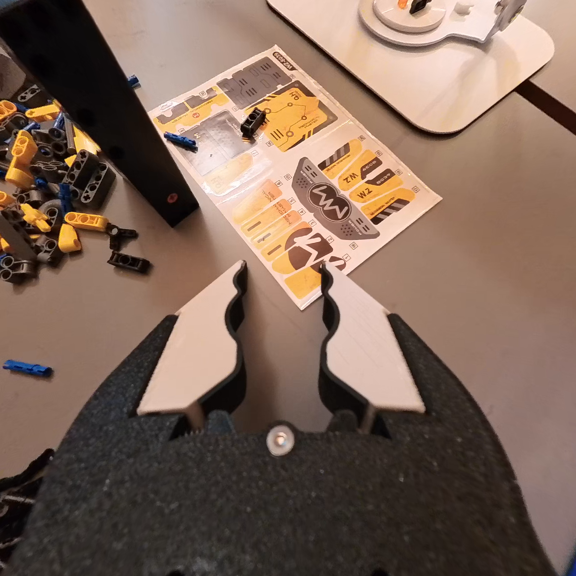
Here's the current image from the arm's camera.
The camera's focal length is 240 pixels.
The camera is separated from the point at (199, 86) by 19 cm.
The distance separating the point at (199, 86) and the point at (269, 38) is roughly 8 cm.
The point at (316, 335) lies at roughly 14 cm from the camera.
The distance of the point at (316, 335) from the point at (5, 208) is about 22 cm.
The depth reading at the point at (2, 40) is 7 cm.
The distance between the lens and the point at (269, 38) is 21 cm.
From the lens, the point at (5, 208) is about 16 cm away.
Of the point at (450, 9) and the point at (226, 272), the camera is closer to the point at (226, 272).
